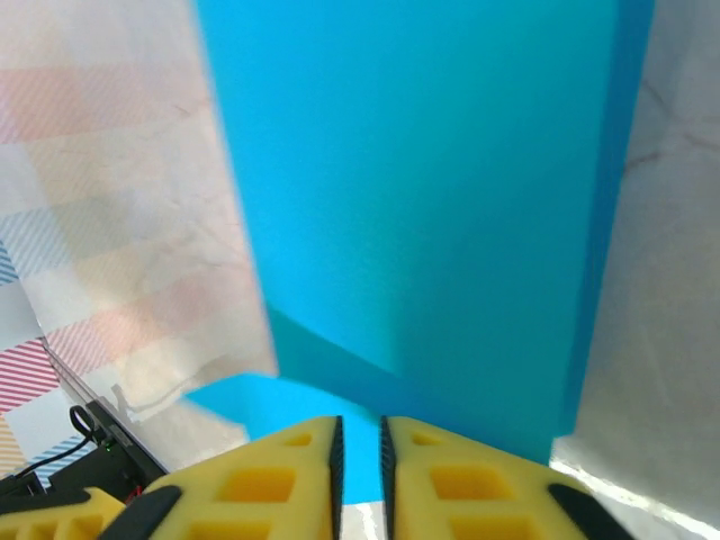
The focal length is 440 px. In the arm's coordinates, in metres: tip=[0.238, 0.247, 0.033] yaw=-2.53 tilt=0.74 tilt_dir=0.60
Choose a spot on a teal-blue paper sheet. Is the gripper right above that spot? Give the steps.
Teal-blue paper sheet: pixel (425, 149)
Going straight down, the gripper lands at: (428, 380)
Error right in the image ≈ -0.003 m
Error up in the image ≈ 0.056 m
Image right, in the arm's axes = (cos(yaw), sin(yaw)) = (cos(-2.53), sin(-2.53)) = (-0.819, -0.574)
Image up, in the arm's axes = (-sin(yaw), cos(yaw)) = (0.574, -0.819)
Move = error right × image right + error up × image up = -0.003 × (-0.819, -0.574) + 0.056 × (0.574, -0.819) = (0.035, -0.044) m
Target = tip + move = (0.238, 0.247) + (0.035, -0.044) = (0.273, 0.203) m
Distance to move = √(0.035² + (-0.044)²) = 0.056 m
Lined up (within 0.02 m)? 0.056 ≥ 0.02, so no
